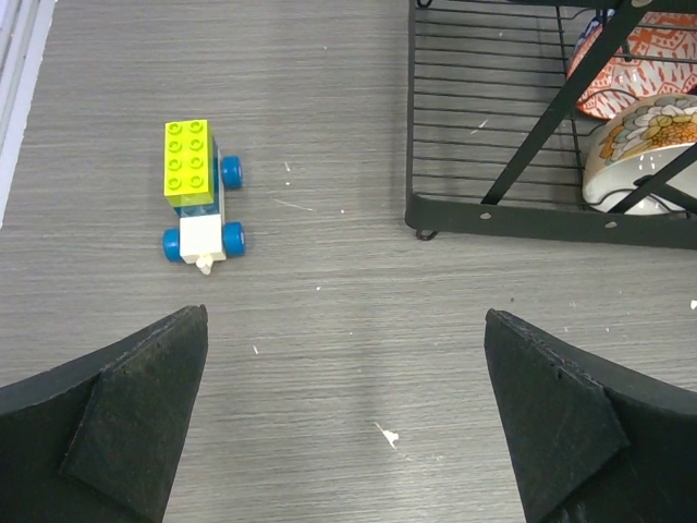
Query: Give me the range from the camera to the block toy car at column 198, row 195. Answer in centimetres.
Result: 34.7 cm.
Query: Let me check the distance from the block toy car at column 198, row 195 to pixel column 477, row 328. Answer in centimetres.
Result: 23.9 cm.
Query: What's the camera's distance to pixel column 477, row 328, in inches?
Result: 14.9 in.
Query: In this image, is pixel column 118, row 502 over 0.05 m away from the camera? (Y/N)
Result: Y.
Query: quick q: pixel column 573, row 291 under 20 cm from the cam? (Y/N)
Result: N.
